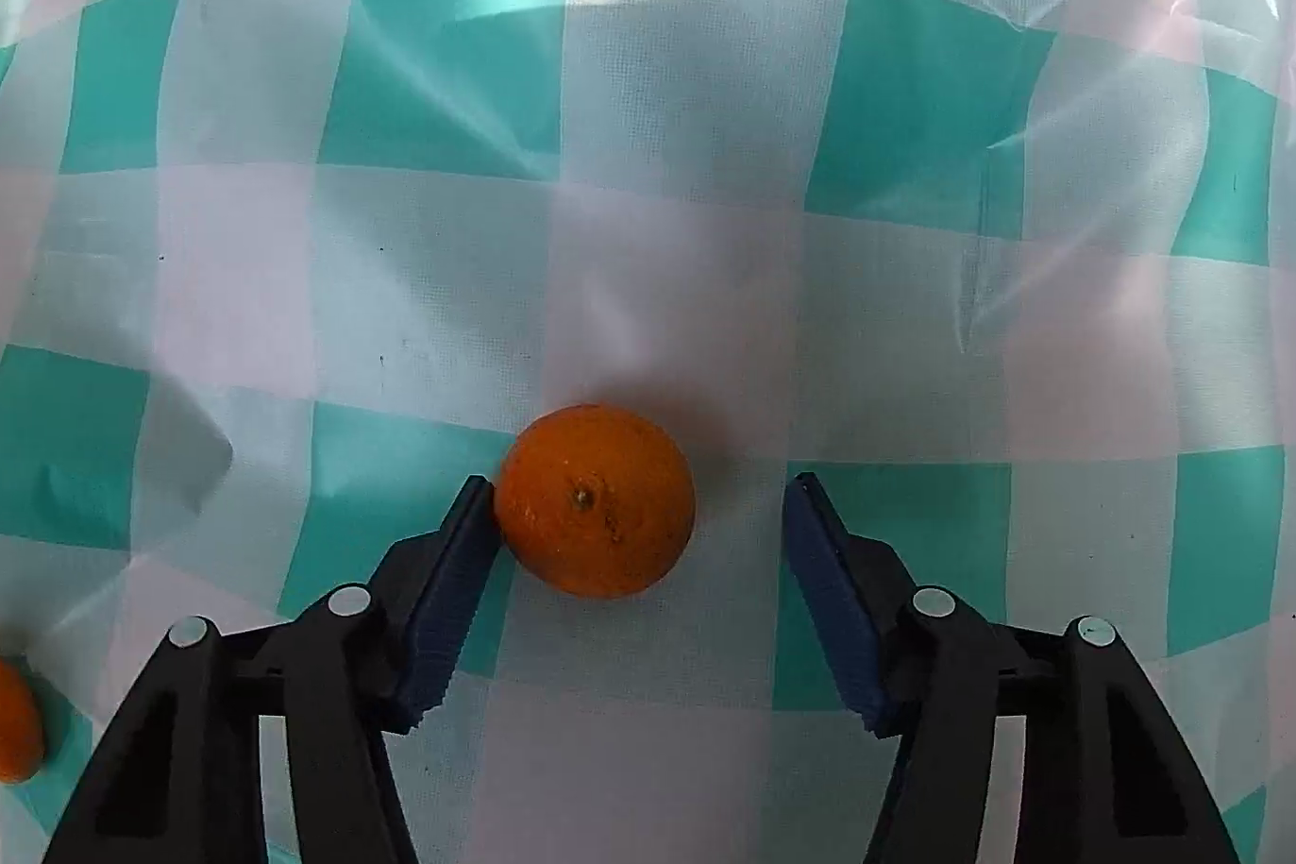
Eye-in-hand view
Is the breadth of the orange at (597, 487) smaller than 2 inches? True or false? true
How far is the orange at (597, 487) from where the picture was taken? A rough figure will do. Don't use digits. four inches
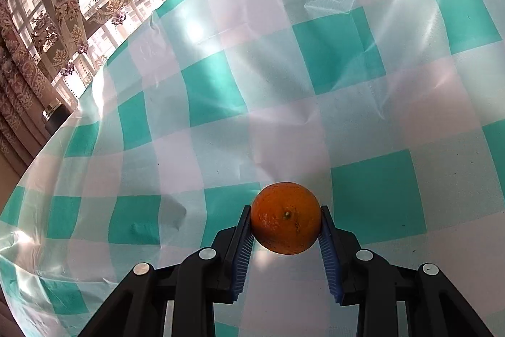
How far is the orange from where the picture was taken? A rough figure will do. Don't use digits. four inches
